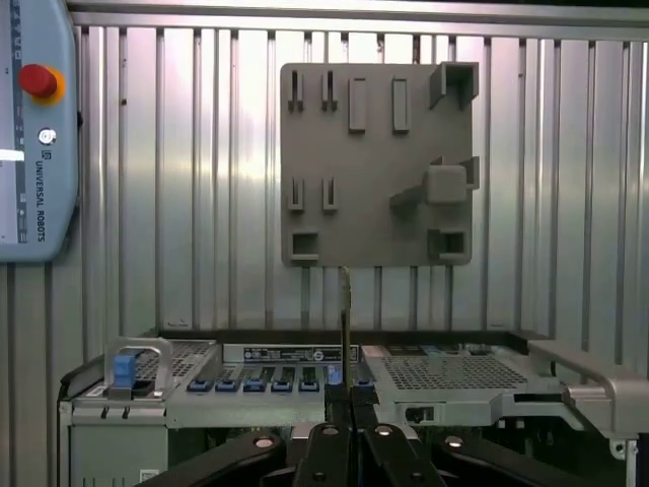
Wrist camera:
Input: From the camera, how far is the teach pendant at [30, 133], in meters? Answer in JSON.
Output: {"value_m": 0.39}
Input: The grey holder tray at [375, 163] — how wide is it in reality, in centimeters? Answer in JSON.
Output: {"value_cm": 20}
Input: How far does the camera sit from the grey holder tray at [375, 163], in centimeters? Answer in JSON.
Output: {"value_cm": 43}
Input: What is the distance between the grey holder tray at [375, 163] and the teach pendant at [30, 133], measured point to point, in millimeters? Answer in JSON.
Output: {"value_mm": 348}
